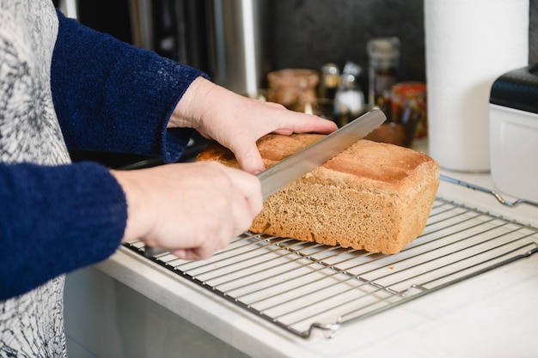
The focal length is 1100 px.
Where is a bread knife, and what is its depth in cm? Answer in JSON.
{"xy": [309, 157], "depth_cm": 102.2}
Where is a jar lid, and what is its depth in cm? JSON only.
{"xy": [383, 48], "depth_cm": 146.5}
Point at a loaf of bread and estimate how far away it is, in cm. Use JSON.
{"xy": [346, 194], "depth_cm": 105.0}
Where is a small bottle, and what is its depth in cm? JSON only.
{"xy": [382, 71], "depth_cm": 148.7}
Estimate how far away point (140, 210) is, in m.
0.841
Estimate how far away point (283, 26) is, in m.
1.683
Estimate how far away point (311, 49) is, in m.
1.652
